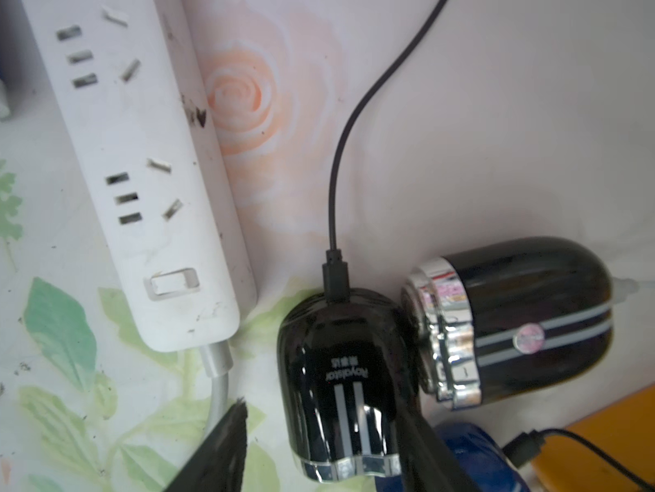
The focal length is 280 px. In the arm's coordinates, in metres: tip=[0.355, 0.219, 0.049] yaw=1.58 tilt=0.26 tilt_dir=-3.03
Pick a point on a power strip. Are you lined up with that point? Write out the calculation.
Power strip: at (117, 52)
Going straight down, the gripper lands at: (323, 414)
Gap right in the picture ≈ -0.067 m
Gap up in the picture ≈ 0.111 m
Picture right, in the arm's axes = (cos(yaw), sin(yaw)) = (cos(1.58), sin(1.58)) = (-0.009, 1.000)
Picture up, in the arm's axes = (-sin(yaw), cos(yaw)) = (-1.000, -0.009)
Move = gap right × picture right + gap up × picture up = -0.067 × (-0.009, 1.000) + 0.111 × (-1.000, -0.009) = (-0.110, -0.068) m
Goal = tip + move = (0.355, 0.219) + (-0.110, -0.068) = (0.245, 0.151) m
Distance to move = √((-0.110)² + (-0.068)²) = 0.129 m
Lined up (within 0.02 m)? 0.129 ≥ 0.02, so no
